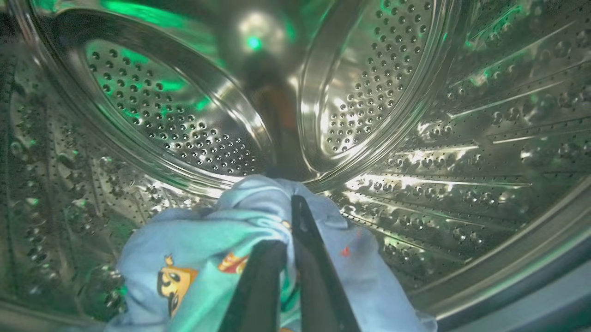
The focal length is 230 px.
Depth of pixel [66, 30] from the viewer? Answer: 221 mm
